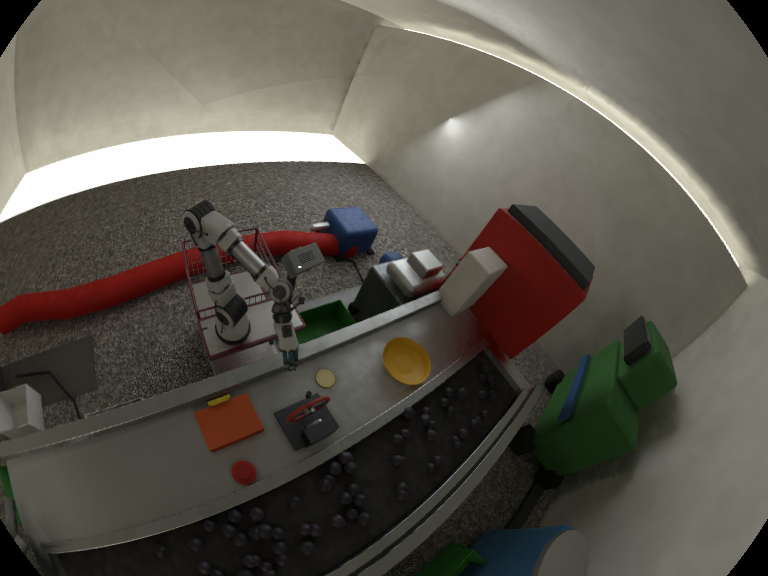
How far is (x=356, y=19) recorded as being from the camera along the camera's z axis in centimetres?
358.3

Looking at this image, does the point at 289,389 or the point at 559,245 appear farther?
the point at 559,245

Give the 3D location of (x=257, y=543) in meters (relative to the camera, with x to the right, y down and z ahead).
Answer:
(-0.446, 0.900, 0.568)

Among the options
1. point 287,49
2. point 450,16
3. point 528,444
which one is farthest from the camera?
point 287,49

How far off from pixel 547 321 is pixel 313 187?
3622 mm

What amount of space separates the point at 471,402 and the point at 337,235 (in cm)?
219.0

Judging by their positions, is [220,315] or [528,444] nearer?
[220,315]

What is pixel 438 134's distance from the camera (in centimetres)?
385.9

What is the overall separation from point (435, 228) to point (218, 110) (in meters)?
4.801

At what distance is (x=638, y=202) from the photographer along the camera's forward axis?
2.031 metres

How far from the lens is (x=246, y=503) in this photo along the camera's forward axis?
66.1 cm

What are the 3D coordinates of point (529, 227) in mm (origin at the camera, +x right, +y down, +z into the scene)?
(970, -403, 1591)

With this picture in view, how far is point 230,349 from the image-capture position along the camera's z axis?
3.507 feet

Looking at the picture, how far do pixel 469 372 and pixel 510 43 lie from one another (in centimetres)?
400.3

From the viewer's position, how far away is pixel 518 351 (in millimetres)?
1800

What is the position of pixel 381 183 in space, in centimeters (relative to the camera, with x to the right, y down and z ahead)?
(-4.7, -198.4, 486.7)

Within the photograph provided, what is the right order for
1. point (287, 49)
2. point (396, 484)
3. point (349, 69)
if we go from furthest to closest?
1. point (349, 69)
2. point (287, 49)
3. point (396, 484)

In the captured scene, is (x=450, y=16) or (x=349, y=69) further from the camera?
(x=349, y=69)

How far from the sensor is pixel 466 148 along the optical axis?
11.772 feet

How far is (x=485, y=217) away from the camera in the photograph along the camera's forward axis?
369.9cm

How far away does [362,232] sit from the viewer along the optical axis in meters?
2.923

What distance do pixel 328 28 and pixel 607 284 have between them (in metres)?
6.511

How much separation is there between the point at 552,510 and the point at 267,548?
2768 mm
